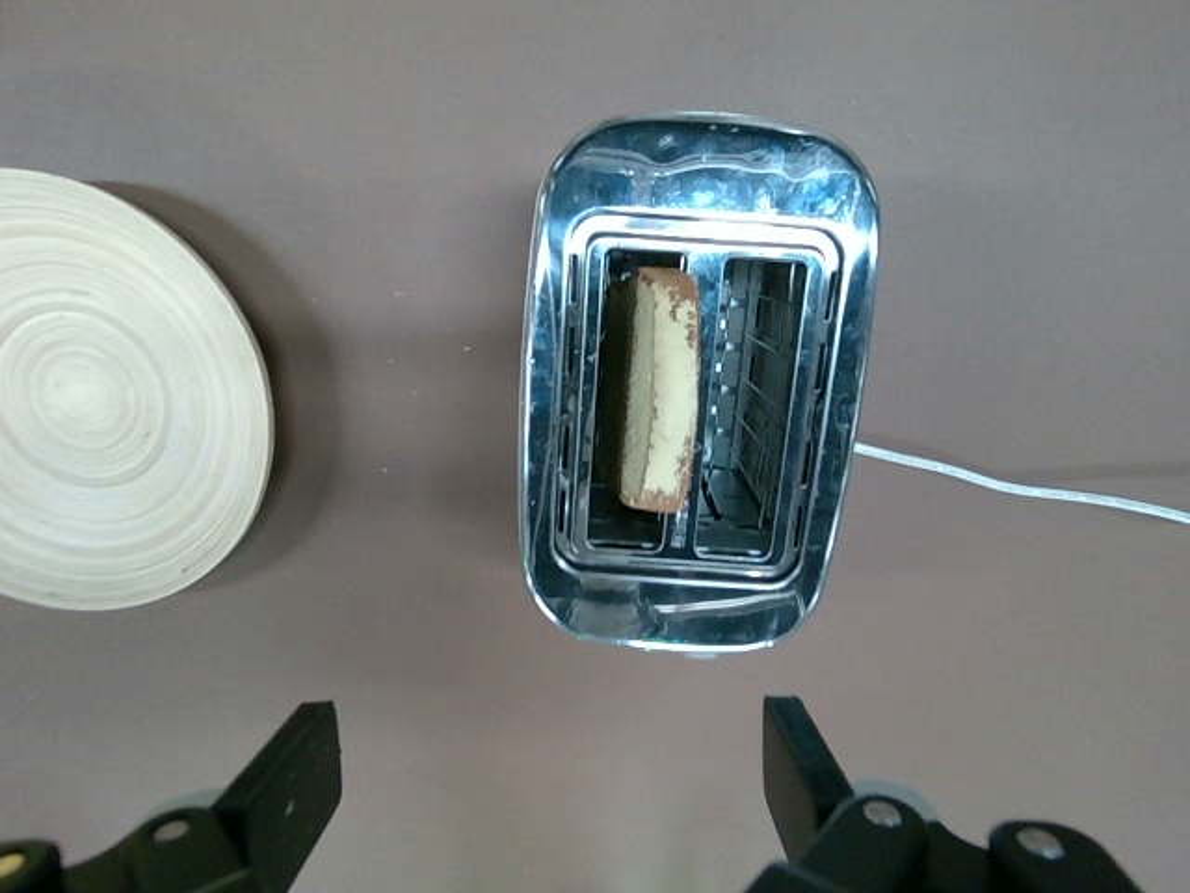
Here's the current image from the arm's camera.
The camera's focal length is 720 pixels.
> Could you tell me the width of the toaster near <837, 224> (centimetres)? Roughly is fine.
Roughly 16cm.
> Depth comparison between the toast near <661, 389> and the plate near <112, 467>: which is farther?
The plate.
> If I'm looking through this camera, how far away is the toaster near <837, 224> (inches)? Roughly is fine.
Roughly 12in.
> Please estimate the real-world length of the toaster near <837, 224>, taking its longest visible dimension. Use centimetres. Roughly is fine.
Roughly 25cm.
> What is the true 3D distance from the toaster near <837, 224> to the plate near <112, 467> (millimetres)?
Roughly 514mm.
